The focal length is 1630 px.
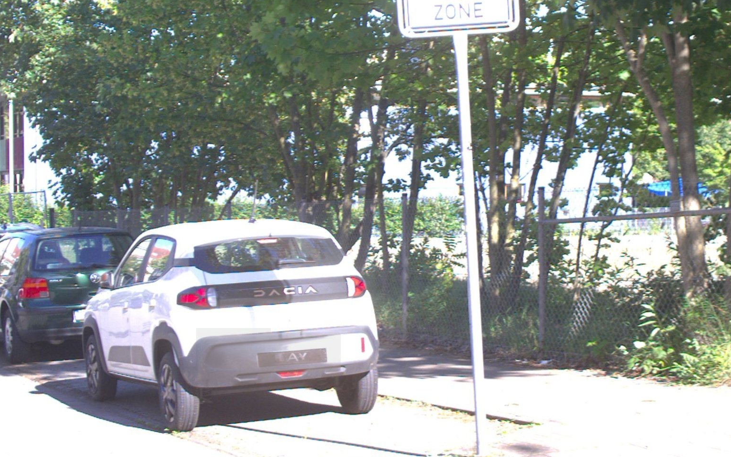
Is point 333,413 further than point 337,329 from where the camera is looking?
Yes

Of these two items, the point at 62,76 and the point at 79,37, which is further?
the point at 62,76

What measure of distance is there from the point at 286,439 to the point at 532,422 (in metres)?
1.67

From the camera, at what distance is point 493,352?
15.8m

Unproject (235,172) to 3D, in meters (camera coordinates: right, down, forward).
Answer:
(-2.23, -0.96, 27.90)

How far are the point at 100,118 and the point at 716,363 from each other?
689 inches

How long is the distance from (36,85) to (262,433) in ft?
64.0

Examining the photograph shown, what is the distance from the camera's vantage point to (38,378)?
1629 centimetres

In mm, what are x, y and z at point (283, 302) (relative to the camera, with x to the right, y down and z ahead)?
(-576, 512, 11469)

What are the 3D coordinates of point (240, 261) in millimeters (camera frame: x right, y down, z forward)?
(-889, 233, 11553)

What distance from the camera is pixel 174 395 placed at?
12.0 metres

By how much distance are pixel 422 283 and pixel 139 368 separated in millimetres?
7815

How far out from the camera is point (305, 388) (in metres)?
12.2

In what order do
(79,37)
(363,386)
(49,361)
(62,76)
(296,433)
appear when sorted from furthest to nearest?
1. (62,76)
2. (79,37)
3. (49,361)
4. (363,386)
5. (296,433)

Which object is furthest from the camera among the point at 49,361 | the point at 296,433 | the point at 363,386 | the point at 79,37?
the point at 79,37

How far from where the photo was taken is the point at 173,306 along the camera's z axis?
1179cm

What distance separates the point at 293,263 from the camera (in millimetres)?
12662

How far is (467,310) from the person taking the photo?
18.3m

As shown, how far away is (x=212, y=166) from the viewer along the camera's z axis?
87.8 feet

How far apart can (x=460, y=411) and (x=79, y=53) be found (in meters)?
17.5

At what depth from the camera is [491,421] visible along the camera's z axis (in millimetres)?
11378

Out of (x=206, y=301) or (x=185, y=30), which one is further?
(x=185, y=30)

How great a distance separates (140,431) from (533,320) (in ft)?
21.7
